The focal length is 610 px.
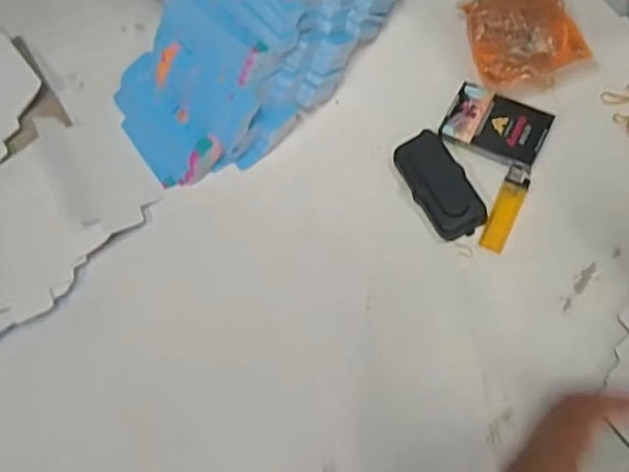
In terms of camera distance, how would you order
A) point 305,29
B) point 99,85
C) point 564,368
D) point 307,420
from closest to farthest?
point 564,368 < point 307,420 < point 305,29 < point 99,85

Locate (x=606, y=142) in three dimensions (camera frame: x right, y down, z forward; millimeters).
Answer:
(278, -88, 530)

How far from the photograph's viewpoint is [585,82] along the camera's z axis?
55.0 centimetres

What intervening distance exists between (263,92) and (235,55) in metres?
0.04

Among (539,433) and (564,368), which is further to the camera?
(564,368)

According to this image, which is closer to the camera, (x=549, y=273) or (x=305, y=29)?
(x=549, y=273)

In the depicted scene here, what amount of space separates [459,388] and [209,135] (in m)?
0.33

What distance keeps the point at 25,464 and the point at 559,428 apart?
46.3 centimetres

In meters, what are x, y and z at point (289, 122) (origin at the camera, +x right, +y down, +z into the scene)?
(-0.020, -0.114, 0.613)

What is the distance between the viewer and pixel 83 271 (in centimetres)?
62.3

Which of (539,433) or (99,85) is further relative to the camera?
(99,85)

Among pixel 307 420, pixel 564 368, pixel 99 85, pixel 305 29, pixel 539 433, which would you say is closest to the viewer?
pixel 539 433

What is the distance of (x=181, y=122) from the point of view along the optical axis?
0.62 m

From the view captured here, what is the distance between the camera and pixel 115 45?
0.71 meters

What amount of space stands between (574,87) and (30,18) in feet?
1.95

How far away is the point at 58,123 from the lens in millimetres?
663

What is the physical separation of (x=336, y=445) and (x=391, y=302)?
125 mm

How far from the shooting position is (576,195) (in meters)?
0.53

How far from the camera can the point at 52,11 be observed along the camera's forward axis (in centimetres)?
73.1

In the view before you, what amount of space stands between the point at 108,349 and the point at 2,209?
18.0cm

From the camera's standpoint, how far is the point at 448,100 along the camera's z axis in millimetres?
583

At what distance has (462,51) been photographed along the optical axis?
0.60 m

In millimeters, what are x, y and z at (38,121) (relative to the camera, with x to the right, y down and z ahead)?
(-261, -115, 658)
